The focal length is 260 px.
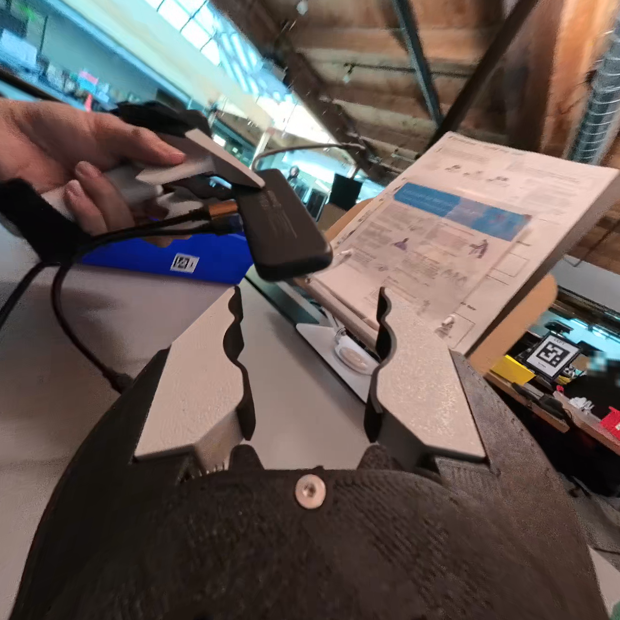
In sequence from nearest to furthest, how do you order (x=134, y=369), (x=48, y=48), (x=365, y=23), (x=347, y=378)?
1. (x=134, y=369)
2. (x=347, y=378)
3. (x=365, y=23)
4. (x=48, y=48)

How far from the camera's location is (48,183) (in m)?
0.180

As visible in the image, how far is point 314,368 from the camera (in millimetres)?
411

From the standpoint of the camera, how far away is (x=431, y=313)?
0.357 m

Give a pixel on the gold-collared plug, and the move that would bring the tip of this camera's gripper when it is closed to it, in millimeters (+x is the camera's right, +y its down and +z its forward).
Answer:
(223, 208), offset (-57, -53, 20)

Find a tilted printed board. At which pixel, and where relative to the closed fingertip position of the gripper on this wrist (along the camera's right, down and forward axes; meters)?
(453, 234), offset (0.223, -0.102, 0.252)

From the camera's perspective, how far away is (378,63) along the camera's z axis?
4.072 metres

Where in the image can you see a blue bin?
(161, 258)

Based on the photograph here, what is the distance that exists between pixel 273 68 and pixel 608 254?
6.891m

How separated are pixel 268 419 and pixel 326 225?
2.040 m

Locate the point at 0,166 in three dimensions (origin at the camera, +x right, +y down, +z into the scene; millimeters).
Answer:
(-192, -89, 162)

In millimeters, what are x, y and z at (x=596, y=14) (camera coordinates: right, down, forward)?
(1839, -1893, 1668)

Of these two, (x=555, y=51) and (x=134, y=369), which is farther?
(x=555, y=51)

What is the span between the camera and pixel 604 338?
4971mm

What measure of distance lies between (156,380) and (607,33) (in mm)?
3380

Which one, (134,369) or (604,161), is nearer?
(134,369)

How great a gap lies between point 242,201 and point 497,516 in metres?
0.181

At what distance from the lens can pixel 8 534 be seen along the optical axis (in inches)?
4.78

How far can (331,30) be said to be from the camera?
394.5 cm

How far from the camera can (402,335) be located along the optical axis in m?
0.095
